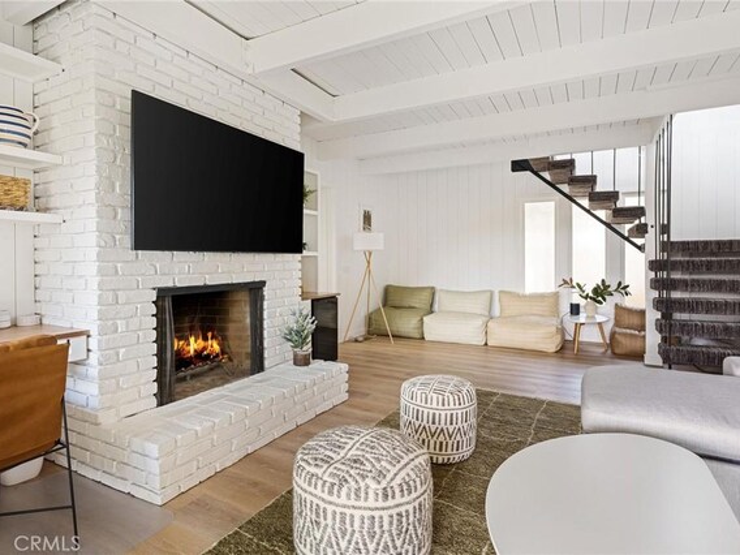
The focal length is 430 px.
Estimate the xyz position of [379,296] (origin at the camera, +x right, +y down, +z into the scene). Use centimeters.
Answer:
(16, 31, 707)

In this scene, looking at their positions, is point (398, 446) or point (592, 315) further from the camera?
point (592, 315)

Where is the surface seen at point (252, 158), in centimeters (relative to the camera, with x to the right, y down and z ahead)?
(-84, -85, 305)

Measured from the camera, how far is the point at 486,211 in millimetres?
6643

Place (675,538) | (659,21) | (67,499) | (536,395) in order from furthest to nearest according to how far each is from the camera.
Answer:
(536,395), (659,21), (67,499), (675,538)

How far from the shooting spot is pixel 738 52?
9.92ft

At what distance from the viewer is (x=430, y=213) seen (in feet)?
23.1

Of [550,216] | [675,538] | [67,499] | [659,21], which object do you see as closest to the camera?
[675,538]

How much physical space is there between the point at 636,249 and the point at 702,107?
254 cm

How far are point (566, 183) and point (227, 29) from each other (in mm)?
4453

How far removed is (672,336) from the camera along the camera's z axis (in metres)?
4.27

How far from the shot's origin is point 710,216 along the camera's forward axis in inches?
208

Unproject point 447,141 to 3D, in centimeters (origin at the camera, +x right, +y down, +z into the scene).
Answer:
(84, -148, 471)

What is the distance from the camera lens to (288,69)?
3.16 metres

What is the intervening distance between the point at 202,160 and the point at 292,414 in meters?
1.74

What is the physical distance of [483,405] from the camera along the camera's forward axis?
3.37m

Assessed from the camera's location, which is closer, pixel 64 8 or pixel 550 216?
pixel 64 8

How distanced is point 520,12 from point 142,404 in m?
3.22

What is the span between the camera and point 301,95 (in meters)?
3.48

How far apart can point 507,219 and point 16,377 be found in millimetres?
6106

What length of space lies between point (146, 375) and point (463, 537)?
6.19 feet

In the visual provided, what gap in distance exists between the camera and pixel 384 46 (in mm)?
3007

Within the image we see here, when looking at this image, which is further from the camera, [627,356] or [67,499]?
[627,356]
